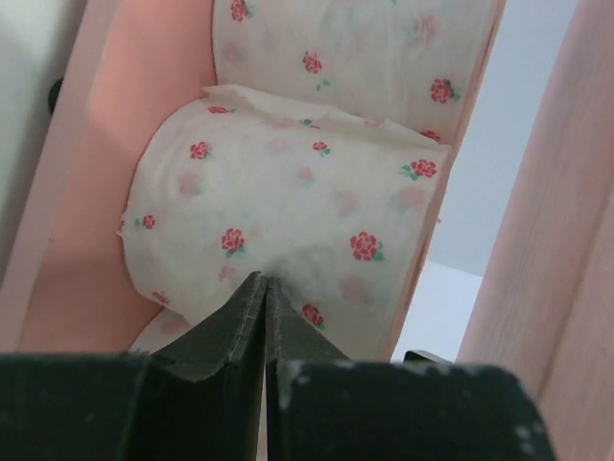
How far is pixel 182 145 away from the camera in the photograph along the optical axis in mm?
172

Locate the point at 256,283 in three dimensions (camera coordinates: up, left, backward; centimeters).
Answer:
(-1.7, 1.6, -12.9)

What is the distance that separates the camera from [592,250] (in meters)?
0.091

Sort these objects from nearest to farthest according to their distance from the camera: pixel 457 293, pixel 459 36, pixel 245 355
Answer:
pixel 245 355
pixel 459 36
pixel 457 293

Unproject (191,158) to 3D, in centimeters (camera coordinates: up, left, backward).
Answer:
(2.9, 4.8, -16.8)

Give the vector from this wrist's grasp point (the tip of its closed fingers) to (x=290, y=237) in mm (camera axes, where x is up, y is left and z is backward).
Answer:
(16, -8, -2)

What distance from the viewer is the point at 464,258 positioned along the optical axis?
948mm

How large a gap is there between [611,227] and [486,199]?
0.694 m

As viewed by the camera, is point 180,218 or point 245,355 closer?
point 245,355

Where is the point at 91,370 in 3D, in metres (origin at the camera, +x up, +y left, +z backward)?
(-0.011, 0.017, -0.032)

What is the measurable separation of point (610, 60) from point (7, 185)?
0.639ft

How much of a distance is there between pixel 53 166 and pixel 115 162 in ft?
0.075

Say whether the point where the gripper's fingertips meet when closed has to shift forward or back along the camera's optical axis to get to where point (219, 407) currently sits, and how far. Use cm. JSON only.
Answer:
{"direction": "back", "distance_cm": 9.5}

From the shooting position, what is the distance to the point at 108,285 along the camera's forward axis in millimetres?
174

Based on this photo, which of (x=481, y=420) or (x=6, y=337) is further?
(x=6, y=337)

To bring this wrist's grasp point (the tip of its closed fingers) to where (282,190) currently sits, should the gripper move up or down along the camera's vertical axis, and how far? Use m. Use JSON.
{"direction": "up", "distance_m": 0.034}

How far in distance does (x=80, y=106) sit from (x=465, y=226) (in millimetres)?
799

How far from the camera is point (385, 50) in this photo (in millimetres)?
175

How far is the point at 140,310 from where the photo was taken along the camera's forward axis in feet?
0.647

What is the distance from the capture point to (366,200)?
0.489 ft

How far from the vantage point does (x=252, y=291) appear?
120 mm

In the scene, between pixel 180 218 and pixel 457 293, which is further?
pixel 457 293

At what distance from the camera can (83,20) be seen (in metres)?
0.144

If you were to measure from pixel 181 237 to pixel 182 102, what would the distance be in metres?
0.067

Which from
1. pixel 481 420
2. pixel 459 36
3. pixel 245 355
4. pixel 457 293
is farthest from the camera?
pixel 457 293

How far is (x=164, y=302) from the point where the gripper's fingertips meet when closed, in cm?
6.0

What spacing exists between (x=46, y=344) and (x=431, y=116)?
0.588 ft
